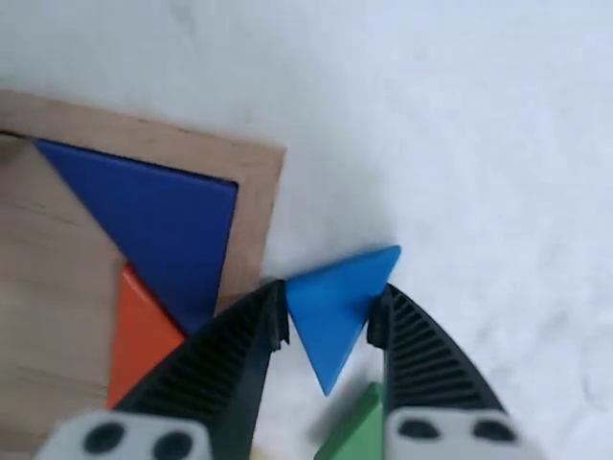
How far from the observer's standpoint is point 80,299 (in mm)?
119

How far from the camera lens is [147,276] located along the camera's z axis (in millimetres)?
108

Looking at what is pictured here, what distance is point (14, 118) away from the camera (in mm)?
95

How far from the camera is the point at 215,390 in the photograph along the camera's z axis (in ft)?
0.29

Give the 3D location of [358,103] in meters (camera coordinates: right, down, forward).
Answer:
(0.010, -0.029, 0.100)

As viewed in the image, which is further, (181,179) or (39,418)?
(39,418)

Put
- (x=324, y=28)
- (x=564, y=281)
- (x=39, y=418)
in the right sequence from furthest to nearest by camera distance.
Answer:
(x=39, y=418)
(x=564, y=281)
(x=324, y=28)

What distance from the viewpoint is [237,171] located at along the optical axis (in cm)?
9.7

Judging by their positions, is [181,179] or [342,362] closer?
[181,179]

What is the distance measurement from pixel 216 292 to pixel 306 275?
23 mm

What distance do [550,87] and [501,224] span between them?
0.03m

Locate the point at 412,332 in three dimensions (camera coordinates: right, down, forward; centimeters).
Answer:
(2.2, 2.4, 10.1)

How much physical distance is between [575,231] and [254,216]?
8.0cm

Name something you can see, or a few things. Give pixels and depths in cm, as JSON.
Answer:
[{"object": "dark blue triangle", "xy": [154, 216], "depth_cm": 10.1}, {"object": "small light blue triangle", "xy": [335, 302], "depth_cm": 11.2}]

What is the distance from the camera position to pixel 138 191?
0.326ft

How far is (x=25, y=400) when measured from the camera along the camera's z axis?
0.13m

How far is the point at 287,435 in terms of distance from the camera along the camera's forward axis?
0.14m

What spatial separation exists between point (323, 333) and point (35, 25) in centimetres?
10.0
